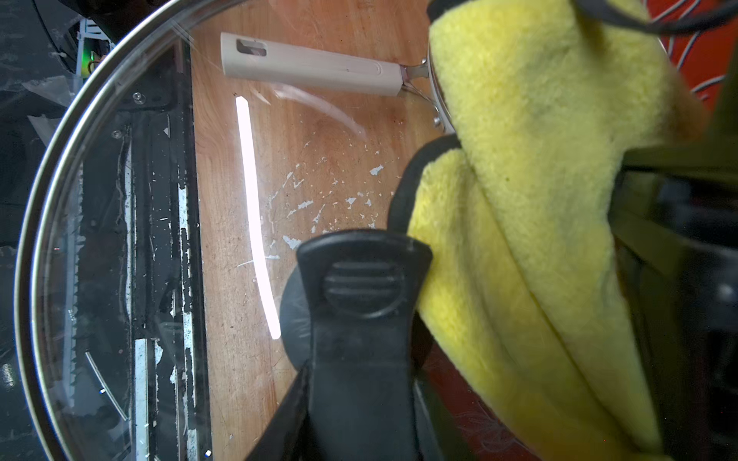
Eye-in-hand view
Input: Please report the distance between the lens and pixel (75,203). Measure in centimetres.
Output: 30.7 centimetres.
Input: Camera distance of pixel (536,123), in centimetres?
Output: 9.7 centimetres.
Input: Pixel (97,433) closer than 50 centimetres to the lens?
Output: Yes.
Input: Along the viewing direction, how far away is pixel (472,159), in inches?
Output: 4.1 inches.
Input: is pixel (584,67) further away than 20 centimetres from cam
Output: No.
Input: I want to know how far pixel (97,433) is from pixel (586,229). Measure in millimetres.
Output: 443 millimetres.
